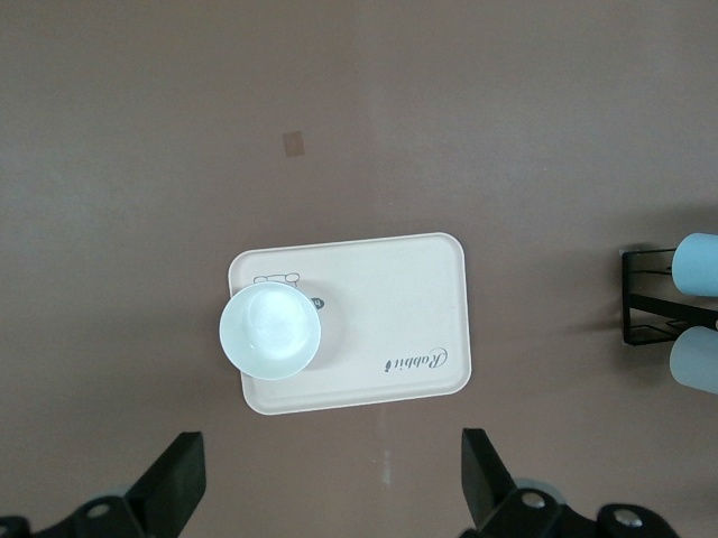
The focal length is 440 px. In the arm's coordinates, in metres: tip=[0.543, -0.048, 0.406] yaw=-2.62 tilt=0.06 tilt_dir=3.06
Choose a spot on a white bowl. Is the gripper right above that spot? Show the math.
White bowl: pixel (270, 327)
Where the gripper would land: (338, 282)
Gap right in the picture ≈ -0.087 m
Gap up in the picture ≈ -0.054 m
Picture right, in the arm's axes = (cos(yaw), sin(yaw)) = (cos(-2.62), sin(-2.62)) = (-0.867, -0.498)
Picture up, in the arm's axes = (-sin(yaw), cos(yaw)) = (0.498, -0.867)
Move = gap right · picture right + gap up · picture up = -0.087 · (-0.867, -0.498) + (-0.054) · (0.498, -0.867) = (0.049, 0.090) m
Target = tip + move = (0.543, -0.048) + (0.049, 0.090) = (0.592, 0.042) m
Length of the move = √(0.049² + 0.090²) = 0.102 m
Lined up (within 0.02 m)? 0.102 ≥ 0.02, so no
